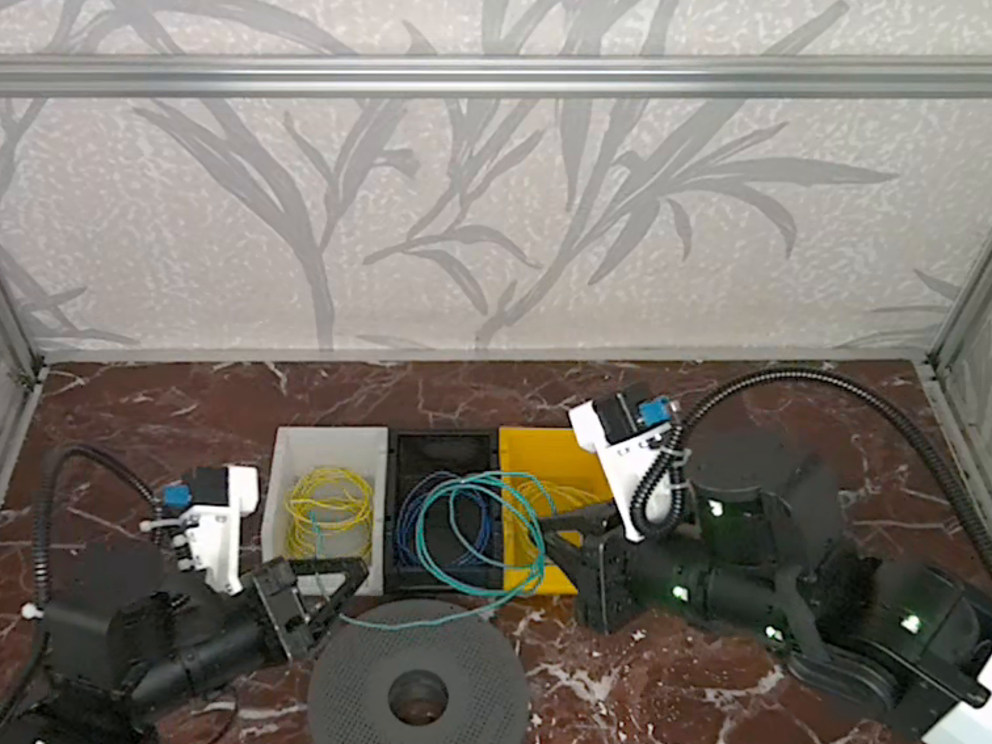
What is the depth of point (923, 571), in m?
0.49
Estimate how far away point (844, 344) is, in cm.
128.0
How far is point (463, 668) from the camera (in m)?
0.89
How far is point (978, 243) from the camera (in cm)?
115.7
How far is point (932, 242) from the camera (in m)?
1.16
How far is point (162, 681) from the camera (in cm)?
59.9
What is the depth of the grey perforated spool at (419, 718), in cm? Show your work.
True size ≈ 19.5 cm
Endpoints: (310, 718), (528, 718)
Size in pixels = 528 − 310 = 218 px
Focal length ≈ 970 px
Depth = focal length × true size ÷ size in pixels = 970 × 19.5 ÷ 218 = 86.8 cm
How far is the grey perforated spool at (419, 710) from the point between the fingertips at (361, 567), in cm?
27.1
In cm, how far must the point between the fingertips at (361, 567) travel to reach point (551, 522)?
15.0
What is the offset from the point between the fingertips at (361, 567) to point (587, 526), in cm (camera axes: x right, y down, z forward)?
15.3, -3.9, -9.5
